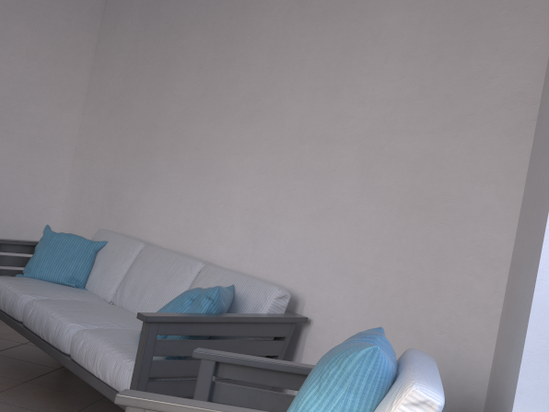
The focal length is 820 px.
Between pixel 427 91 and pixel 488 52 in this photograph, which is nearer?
pixel 488 52

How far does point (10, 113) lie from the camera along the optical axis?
5922 mm

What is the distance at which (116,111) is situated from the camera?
5.75m

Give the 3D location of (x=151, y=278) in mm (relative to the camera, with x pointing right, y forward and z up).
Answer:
(-657, 4387, -388)

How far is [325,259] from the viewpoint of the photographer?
3686 millimetres

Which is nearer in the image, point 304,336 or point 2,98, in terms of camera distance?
point 304,336

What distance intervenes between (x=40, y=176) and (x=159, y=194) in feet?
4.90

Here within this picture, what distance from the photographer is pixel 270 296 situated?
3640 mm

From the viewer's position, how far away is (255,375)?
2.69 metres

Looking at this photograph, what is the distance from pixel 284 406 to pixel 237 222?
175 centimetres

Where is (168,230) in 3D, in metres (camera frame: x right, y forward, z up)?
(-0.63, 4.88, -0.15)

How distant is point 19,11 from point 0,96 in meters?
0.63

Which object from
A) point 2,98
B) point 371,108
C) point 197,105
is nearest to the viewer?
point 371,108

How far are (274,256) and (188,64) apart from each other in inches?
63.0

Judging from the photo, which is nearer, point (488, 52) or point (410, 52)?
point (488, 52)

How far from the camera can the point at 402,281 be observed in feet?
10.8

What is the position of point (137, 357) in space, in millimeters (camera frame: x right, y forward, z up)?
(-539, 3246, -594)

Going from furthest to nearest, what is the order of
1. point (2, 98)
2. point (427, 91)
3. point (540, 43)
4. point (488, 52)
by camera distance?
1. point (2, 98)
2. point (427, 91)
3. point (488, 52)
4. point (540, 43)

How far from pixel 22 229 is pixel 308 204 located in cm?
301

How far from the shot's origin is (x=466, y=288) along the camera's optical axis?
9.91 ft

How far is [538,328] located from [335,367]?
2.06 ft

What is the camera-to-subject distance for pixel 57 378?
172 inches

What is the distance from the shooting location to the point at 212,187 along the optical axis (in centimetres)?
456
